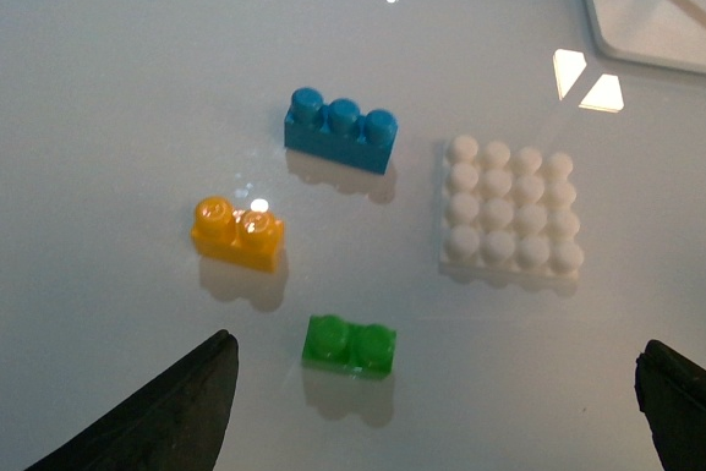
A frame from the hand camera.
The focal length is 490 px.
1. What's the real length of the blue brick at (333, 132), longest dimension? Tell me briefly.
Probably 91 millimeters.
